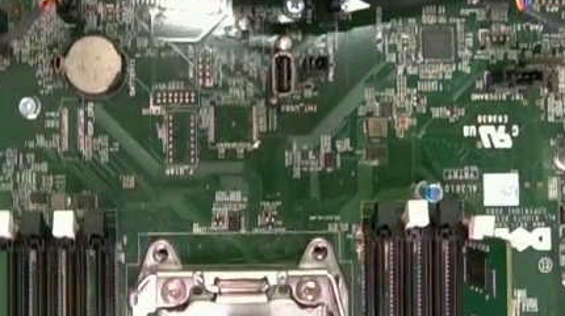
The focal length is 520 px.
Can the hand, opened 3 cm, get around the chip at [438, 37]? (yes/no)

Yes

